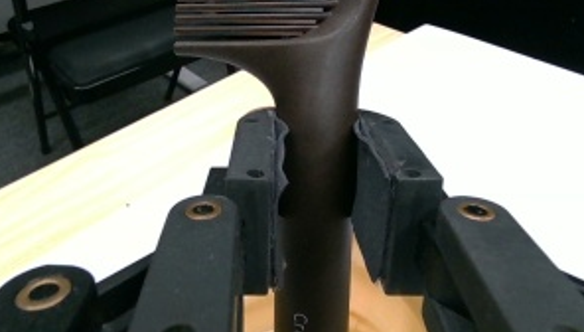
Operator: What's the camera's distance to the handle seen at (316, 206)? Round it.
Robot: About 10 cm.
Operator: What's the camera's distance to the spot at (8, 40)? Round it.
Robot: About 162 cm.
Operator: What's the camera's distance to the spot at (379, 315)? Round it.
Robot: About 19 cm.
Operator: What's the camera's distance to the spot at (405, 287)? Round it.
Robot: About 9 cm.
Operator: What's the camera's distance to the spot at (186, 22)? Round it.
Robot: About 10 cm.
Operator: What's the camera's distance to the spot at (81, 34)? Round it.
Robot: About 92 cm.
